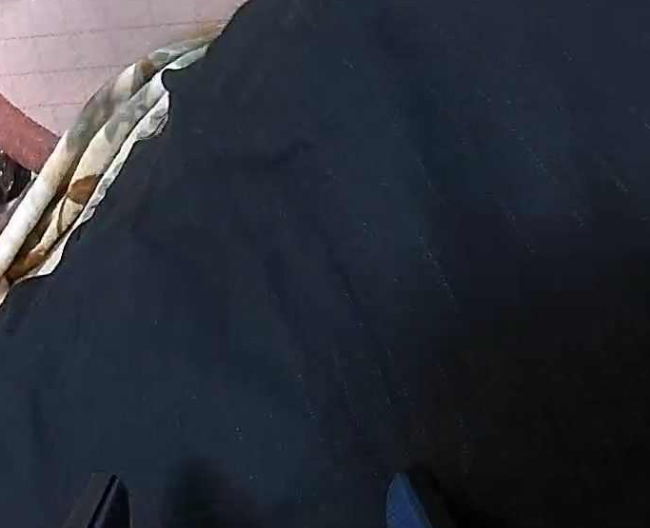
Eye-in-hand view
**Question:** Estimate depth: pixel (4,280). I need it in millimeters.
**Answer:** 443

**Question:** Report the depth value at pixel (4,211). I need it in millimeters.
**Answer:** 521

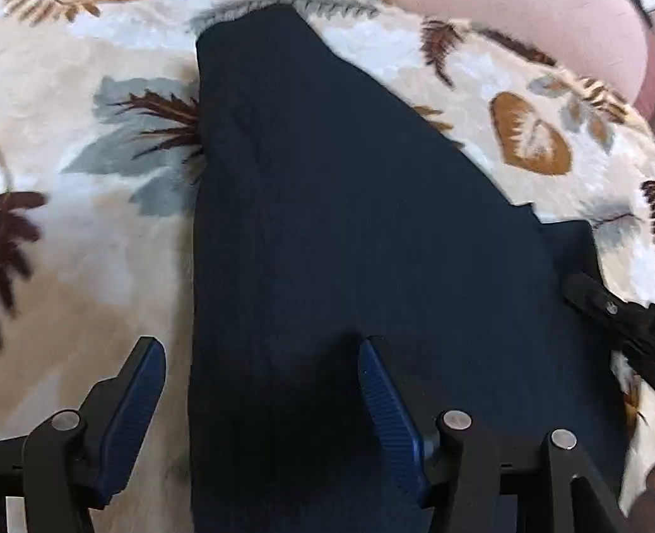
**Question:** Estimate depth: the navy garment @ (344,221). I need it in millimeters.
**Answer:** 145

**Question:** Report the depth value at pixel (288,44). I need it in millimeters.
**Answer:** 171

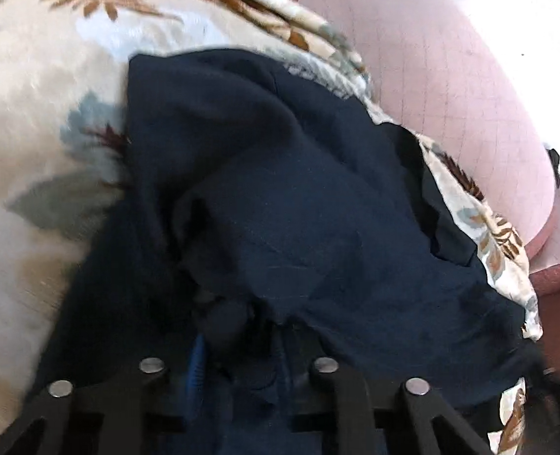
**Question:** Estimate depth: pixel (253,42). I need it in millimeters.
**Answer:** 252

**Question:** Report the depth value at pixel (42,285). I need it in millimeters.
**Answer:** 91

